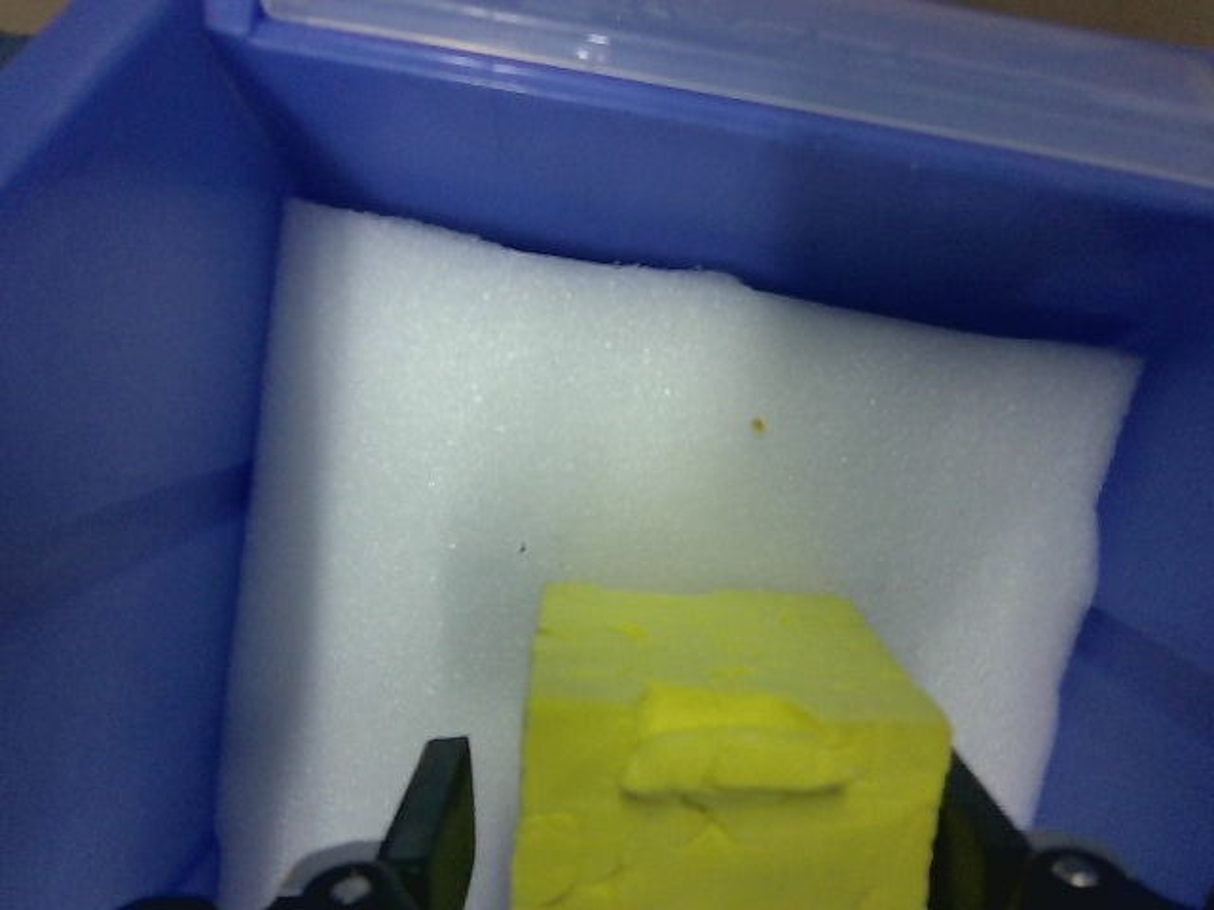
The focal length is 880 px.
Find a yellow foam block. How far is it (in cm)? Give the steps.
Position in the image: (731, 757)
Edge pixels: (521, 746), (950, 764)
Apparent size = √((950 - 521)² + (764 - 746)²) = 429 px
Real size ≈ 6.1 cm
Depth = focal length · real size / apparent size = 880 · 6.1 / 429 = 12.5 cm
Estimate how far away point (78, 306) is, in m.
0.12
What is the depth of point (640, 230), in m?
0.17
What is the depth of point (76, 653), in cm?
13.5
